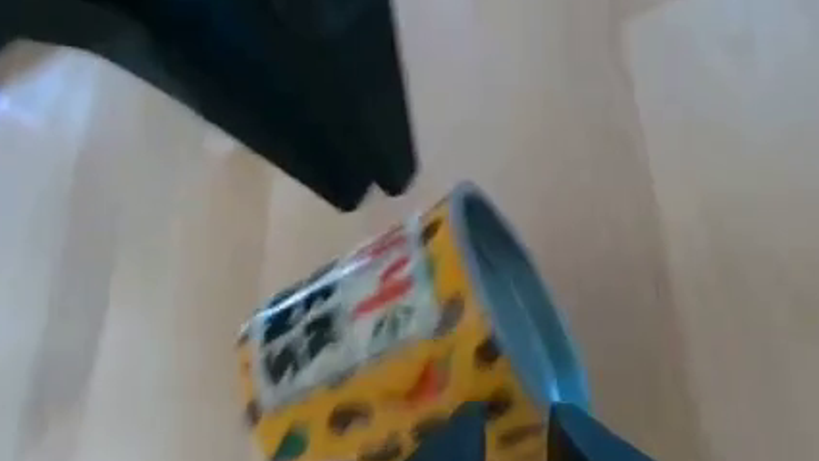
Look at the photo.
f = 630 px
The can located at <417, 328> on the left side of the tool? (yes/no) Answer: Yes
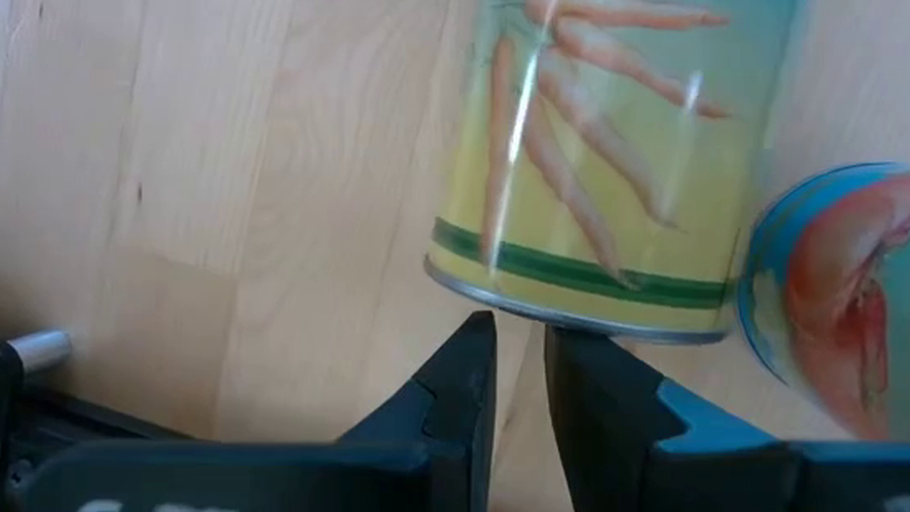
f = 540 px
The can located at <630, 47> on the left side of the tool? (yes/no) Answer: No
